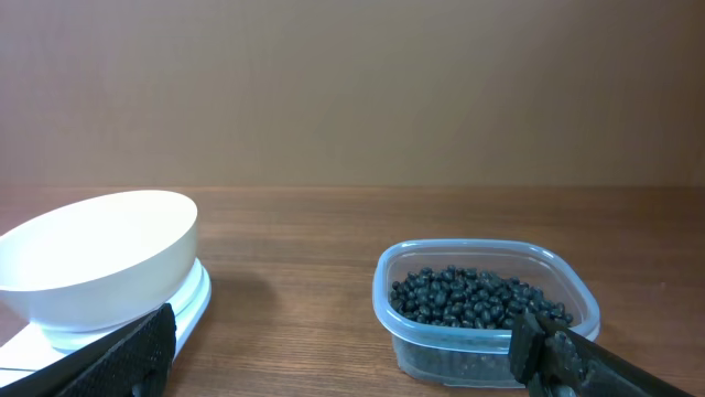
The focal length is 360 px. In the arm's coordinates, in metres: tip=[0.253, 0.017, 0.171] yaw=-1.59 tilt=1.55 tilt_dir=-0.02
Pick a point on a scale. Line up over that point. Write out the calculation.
Scale: pixel (38, 346)
Spot straight below the gripper: below the image
Gap right in the image ≈ -0.273 m
Gap up in the image ≈ 0.145 m
Image right, in the arm's axes = (cos(yaw), sin(yaw)) = (cos(-1.59), sin(-1.59)) = (-0.019, -1.000)
Image up, in the arm's axes = (-sin(yaw), cos(yaw)) = (1.000, -0.019)
Move = gap right × image right + gap up × image up = -0.273 × (-0.019, -1.000) + 0.145 × (1.000, -0.019) = (0.150, 0.270) m
Target = tip + move = (0.253, 0.017) + (0.150, 0.270) = (0.403, 0.287) m
Distance to move = √(0.150² + 0.270²) = 0.309 m
Lined up before the move (within 0.02 m)? 0.309 ≥ 0.02, so no
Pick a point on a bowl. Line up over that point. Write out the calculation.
Bowl: pixel (96, 259)
Spot straight below the gripper: below the image
Gap right in the image ≈ -0.273 m
Gap up in the image ≈ 0.235 m
Image right, in the arm's axes = (cos(yaw), sin(yaw)) = (cos(-1.59), sin(-1.59)) = (-0.019, -1.000)
Image up, in the arm's axes = (-sin(yaw), cos(yaw)) = (1.000, -0.019)
Move = gap right × image right + gap up × image up = -0.273 × (-0.019, -1.000) + 0.235 × (1.000, -0.019) = (0.240, 0.269) m
Target = tip + move = (0.253, 0.017) + (0.240, 0.269) = (0.493, 0.286) m
Distance to move = √(0.240² + 0.269²) = 0.361 m
Lined up before the move (within 0.02 m)? 0.361 ≥ 0.02, so no
